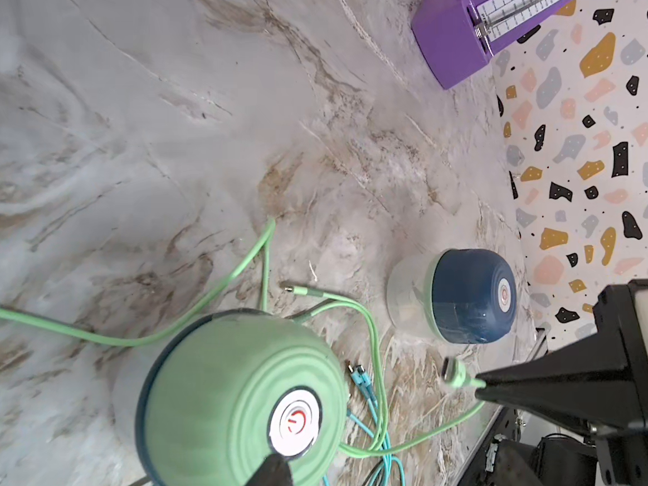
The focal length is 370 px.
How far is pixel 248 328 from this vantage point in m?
0.18

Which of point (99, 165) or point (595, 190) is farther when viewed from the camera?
point (595, 190)

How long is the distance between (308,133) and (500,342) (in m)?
0.44

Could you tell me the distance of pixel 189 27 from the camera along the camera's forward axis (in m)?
0.28

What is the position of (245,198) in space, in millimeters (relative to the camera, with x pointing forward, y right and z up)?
(291, -53, 30)

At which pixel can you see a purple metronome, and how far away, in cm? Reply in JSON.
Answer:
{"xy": [502, 8], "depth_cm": 40.4}

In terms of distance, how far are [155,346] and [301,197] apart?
0.15m

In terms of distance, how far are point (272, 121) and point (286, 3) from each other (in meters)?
0.10

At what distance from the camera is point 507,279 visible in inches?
12.73

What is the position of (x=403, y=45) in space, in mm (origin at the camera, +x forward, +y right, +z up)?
(438, 97, 215)

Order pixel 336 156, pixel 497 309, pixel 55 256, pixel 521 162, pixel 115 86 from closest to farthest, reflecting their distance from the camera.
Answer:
pixel 55 256 < pixel 115 86 < pixel 497 309 < pixel 336 156 < pixel 521 162

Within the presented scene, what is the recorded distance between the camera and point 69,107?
0.23 meters

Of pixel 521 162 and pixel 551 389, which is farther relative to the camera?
pixel 521 162

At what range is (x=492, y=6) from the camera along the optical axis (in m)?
0.41

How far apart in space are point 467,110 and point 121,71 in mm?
452

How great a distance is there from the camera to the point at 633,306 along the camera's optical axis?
0.17 meters

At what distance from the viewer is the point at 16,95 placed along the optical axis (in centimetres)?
21.7

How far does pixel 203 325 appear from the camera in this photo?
189 mm
